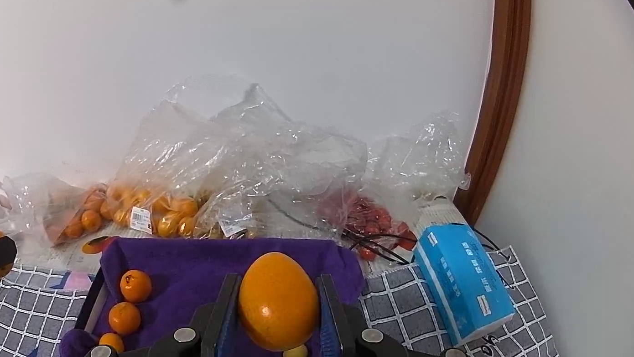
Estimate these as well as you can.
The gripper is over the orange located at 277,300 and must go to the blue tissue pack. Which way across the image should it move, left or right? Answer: right
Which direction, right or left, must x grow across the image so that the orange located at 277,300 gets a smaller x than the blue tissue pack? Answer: right
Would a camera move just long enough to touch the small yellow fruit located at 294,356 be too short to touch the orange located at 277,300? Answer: no
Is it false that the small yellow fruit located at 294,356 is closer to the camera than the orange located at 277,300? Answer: yes
